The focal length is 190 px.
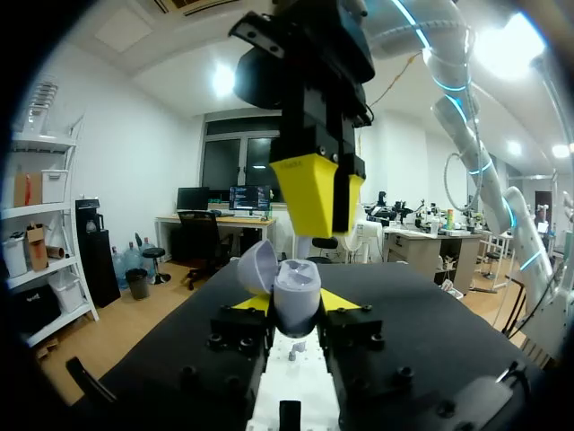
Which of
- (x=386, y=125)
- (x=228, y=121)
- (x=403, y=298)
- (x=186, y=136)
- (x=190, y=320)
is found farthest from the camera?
(x=228, y=121)

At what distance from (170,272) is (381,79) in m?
3.587

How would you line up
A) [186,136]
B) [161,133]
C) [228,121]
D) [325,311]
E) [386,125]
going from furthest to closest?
[228,121]
[186,136]
[386,125]
[161,133]
[325,311]

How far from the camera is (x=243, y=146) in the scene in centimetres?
292.1

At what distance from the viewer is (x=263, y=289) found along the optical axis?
0.103 meters

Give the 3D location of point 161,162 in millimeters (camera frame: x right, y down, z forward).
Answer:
(-1933, -832, 2139)

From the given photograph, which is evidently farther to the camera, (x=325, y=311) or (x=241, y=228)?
(x=241, y=228)

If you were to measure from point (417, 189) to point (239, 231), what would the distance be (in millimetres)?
2678

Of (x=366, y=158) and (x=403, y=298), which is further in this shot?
(x=366, y=158)

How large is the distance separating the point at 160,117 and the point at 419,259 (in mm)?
3544

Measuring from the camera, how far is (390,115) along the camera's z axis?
7.789 ft

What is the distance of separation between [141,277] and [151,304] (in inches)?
10.82

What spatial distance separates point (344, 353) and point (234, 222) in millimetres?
2062

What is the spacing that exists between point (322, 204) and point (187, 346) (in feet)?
1.009

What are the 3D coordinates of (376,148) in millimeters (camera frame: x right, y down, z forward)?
(1273, -1121, 2643)

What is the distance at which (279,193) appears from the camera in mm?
2965

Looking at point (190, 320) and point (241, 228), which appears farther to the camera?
point (241, 228)

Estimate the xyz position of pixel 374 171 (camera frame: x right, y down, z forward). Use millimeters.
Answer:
(1219, -751, 2676)

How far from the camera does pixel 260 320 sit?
0.075 meters

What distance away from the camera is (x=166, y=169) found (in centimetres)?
226.2

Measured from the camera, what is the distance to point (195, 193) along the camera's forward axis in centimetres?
243.1

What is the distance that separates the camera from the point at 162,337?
215 millimetres

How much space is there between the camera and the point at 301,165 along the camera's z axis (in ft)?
0.259
